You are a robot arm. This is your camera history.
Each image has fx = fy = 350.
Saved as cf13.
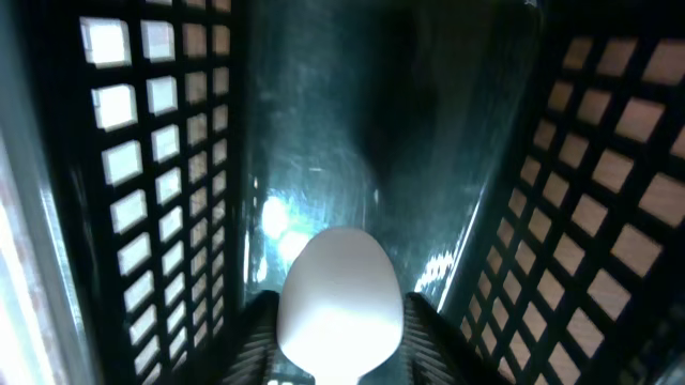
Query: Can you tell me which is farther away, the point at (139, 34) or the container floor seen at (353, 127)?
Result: the container floor seen at (353, 127)
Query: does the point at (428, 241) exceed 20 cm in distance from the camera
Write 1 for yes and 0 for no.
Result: 0
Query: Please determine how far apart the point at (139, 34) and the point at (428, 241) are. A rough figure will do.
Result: 12 cm
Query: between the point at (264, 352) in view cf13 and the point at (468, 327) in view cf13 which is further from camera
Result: the point at (468, 327) in view cf13
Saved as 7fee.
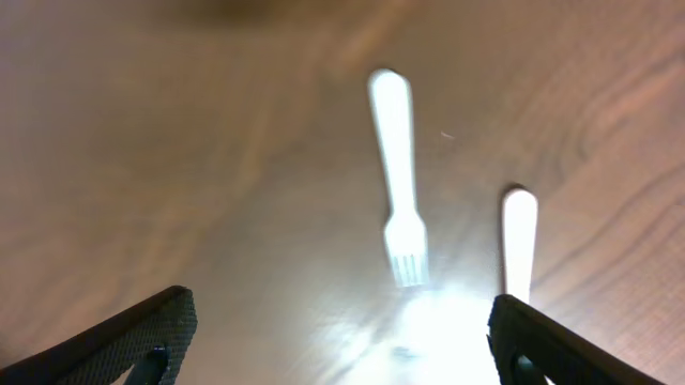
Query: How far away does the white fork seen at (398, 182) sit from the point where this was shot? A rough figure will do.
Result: 27 cm
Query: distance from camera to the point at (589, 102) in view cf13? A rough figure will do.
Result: 9 cm
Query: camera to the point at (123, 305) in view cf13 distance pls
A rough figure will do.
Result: 8 cm
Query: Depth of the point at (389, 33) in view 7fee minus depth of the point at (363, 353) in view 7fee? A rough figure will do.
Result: -4 cm
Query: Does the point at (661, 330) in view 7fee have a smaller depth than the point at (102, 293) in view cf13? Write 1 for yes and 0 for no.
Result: 0
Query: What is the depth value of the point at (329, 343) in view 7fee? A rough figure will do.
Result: 29 cm
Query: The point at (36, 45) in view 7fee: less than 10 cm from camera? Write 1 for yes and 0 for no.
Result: 0
